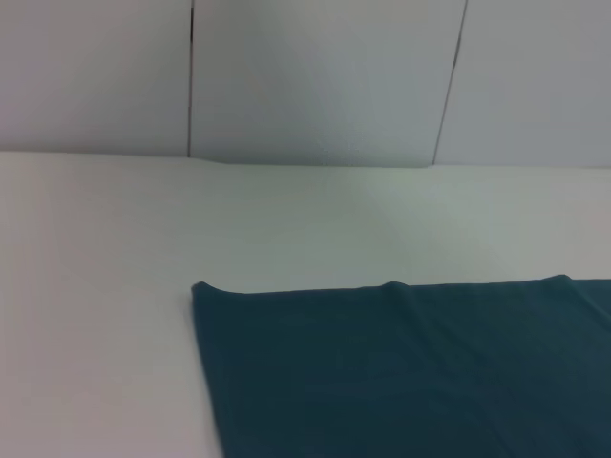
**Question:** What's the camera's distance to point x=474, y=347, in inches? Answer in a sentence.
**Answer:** Point x=474, y=347 is at a depth of 18.1 inches.

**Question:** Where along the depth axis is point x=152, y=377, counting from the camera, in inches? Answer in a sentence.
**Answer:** From where the picture was taken, point x=152, y=377 is about 15.3 inches away.

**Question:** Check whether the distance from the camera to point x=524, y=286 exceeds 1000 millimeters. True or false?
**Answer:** false

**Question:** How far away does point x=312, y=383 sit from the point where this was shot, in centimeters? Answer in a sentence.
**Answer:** In this image, the depth of point x=312, y=383 is roughly 39.8 centimeters.

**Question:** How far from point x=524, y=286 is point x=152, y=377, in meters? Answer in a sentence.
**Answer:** Taking depth into account, point x=152, y=377 and point x=524, y=286 are 0.368 meters apart.

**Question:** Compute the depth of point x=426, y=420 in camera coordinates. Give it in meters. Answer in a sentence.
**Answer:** From where the picture was taken, point x=426, y=420 is about 0.377 meters away.

